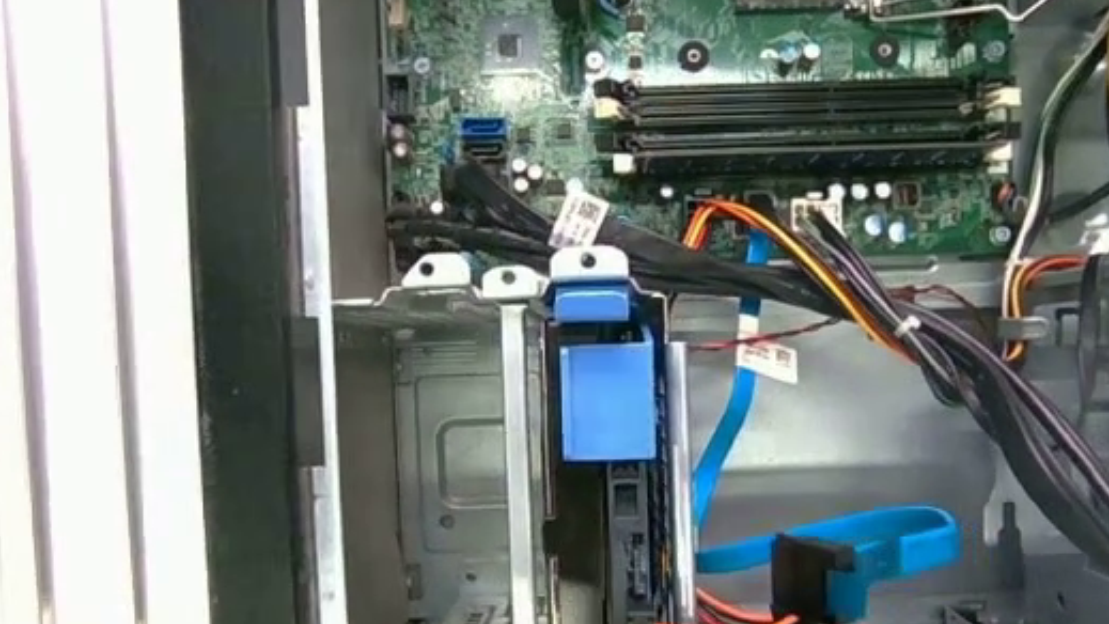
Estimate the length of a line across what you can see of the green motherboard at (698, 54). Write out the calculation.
Physical size ≈ 24.4 cm
Edge pixels: (385, 54), (1009, 54)
Apparent size = 1009 - 385 = 624 px
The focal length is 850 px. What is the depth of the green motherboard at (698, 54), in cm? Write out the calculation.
Depth = focal length · physical size / apparent size = 850 · 24.4 / 624 = 33.2 cm
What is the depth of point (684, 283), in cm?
27.4
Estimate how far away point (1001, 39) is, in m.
0.33
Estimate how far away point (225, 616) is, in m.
0.17
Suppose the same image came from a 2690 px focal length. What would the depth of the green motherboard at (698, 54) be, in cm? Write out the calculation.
Depth = focal length · physical size / apparent size = 2690 · 24.4 / 624 = 105.2 cm
